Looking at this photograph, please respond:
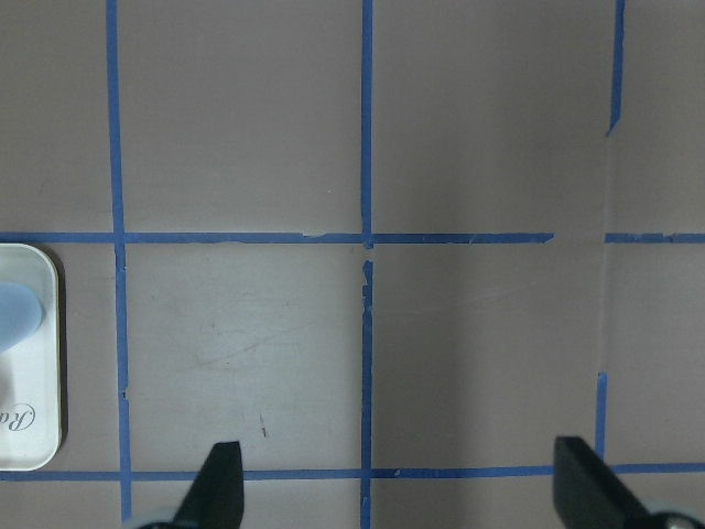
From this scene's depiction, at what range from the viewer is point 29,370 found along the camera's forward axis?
1.642 ft

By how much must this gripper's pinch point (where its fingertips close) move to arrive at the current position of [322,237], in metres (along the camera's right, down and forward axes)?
(-0.047, -0.084, 0.342)

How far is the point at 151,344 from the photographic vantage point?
50.6cm

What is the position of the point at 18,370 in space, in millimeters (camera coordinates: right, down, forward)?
(-334, 106, 500)

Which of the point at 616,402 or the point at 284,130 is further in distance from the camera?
the point at 616,402

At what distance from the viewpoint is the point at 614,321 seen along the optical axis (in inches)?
20.41

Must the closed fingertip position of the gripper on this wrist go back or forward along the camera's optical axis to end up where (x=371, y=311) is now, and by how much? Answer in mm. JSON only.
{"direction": "forward", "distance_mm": 349}

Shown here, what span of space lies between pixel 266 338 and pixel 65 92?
0.30 meters

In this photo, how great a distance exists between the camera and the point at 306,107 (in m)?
0.49

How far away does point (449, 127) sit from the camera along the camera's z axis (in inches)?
19.58

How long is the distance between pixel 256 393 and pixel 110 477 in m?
0.17

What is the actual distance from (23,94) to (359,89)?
1.049 ft

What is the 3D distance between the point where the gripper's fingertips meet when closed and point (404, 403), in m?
0.37

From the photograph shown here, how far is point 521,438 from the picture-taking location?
1.724 ft

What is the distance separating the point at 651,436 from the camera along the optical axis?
53.0cm

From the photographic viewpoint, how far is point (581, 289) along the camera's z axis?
1.688 ft

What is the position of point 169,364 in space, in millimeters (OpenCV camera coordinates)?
(-188, 100, 508)

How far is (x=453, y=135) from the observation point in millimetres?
498

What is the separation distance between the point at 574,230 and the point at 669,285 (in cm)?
11.5

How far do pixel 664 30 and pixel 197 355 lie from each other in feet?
1.84

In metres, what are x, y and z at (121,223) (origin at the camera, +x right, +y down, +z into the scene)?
(-0.229, -0.039, 0.495)

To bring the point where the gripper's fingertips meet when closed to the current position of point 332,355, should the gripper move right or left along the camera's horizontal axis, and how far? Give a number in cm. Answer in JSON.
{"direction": "left", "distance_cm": 3.7}

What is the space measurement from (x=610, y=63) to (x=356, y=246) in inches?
12.07

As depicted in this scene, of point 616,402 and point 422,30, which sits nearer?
point 422,30
